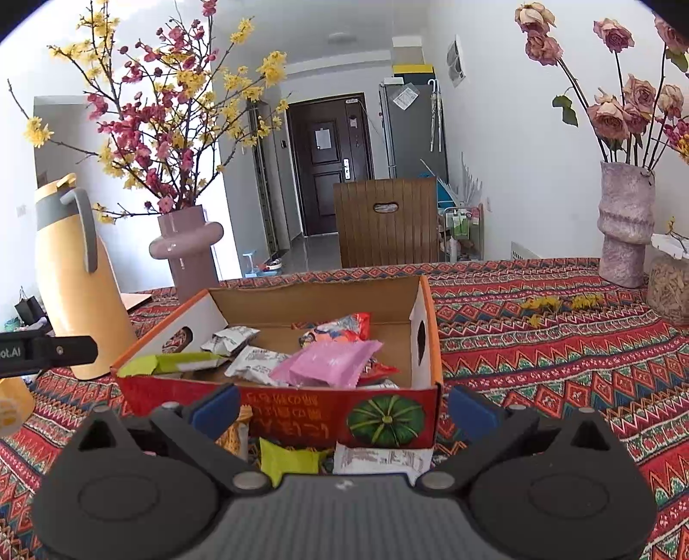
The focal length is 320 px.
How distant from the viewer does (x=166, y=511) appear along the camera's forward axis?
0.041m

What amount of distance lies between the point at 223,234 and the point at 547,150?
1.131 metres

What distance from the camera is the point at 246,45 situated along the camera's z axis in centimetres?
262.7

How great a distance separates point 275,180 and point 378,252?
303.0cm

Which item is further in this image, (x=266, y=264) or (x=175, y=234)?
(x=266, y=264)

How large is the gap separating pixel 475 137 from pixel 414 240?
3.893 ft

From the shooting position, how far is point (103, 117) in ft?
7.137

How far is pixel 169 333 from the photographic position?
36.7 centimetres

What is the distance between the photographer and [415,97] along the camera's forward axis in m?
2.435

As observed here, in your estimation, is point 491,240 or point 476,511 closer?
point 476,511

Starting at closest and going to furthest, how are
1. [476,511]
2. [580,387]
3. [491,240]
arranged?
1. [476,511]
2. [580,387]
3. [491,240]

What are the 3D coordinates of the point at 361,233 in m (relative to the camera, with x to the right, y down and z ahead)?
(0.061, -0.292, 1.185)

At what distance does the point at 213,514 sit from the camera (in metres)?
0.044

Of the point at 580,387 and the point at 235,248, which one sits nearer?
the point at 580,387

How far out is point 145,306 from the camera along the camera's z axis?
658 mm

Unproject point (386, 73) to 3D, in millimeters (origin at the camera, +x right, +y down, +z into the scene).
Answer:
(562, -3276, 3506)

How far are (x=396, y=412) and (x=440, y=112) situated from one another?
3048 millimetres

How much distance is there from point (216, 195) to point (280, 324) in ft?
8.456

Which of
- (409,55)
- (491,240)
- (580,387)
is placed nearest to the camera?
(580,387)

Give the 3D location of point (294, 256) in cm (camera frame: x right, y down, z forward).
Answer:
(-61.1, -66.0, 381.1)

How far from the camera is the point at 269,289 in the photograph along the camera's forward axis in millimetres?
447

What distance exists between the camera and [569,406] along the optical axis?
0.243 meters

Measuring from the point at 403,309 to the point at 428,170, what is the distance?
273.9 centimetres
